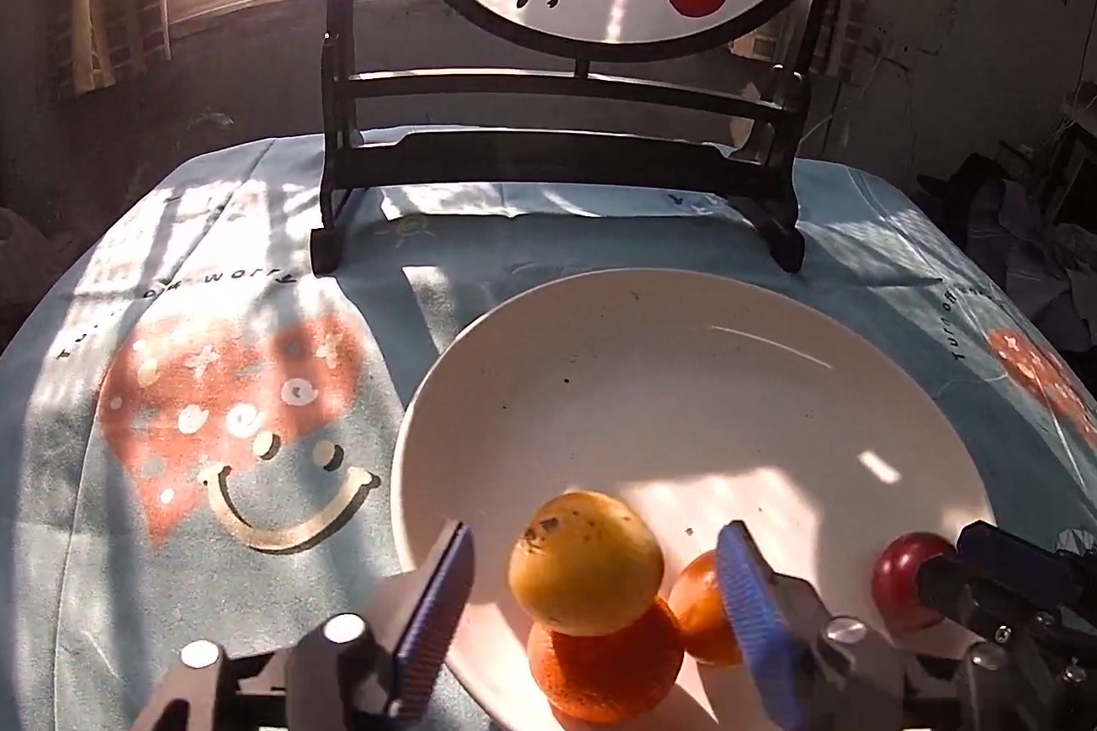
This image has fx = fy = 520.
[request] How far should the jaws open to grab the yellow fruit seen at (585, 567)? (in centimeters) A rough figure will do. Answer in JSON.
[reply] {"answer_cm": 3}
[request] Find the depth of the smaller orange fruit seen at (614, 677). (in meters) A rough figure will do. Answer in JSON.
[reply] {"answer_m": 0.12}
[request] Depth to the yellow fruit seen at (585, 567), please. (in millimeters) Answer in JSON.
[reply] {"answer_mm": 104}
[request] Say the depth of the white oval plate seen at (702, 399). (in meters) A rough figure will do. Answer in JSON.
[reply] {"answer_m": 0.25}
